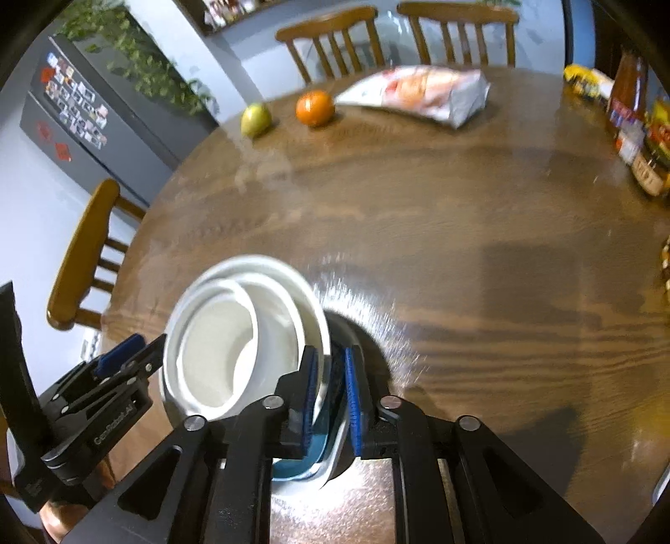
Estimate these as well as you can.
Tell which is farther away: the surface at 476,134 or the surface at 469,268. the surface at 476,134
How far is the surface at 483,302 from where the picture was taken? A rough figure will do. 17cm
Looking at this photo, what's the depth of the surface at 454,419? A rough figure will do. 15cm
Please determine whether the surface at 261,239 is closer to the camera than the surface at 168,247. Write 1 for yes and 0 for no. 1
